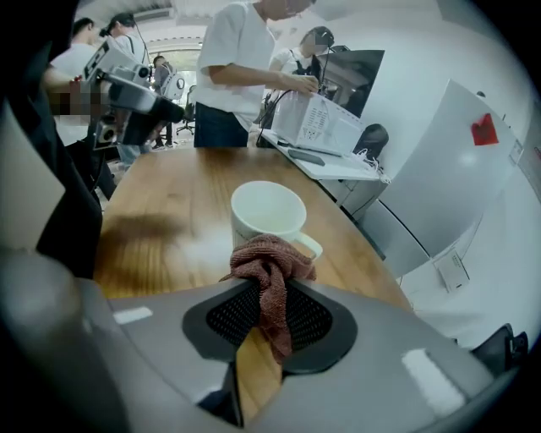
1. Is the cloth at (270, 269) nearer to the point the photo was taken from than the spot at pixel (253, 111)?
Yes.
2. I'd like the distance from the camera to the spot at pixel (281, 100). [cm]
53 cm.
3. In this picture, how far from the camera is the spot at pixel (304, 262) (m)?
0.10 m.
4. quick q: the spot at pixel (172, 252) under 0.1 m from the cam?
No.
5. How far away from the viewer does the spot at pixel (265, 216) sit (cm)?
19 cm.
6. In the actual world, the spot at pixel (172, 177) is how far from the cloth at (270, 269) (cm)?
36 cm.
